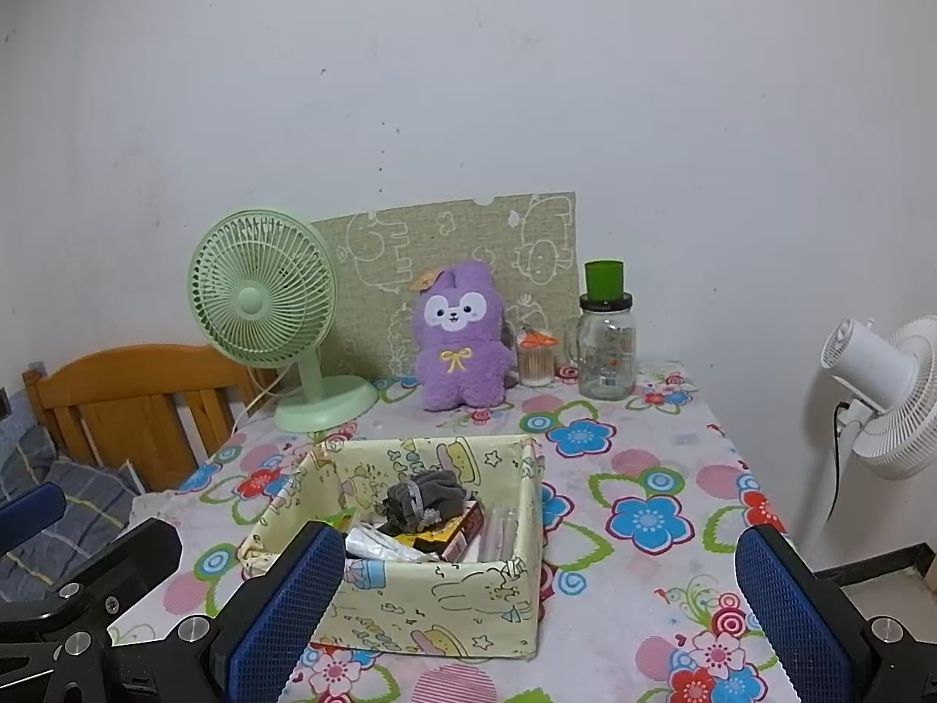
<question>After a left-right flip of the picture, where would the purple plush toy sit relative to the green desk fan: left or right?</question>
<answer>Left.</answer>
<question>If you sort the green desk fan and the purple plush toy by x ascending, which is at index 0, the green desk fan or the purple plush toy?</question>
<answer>The green desk fan.</answer>
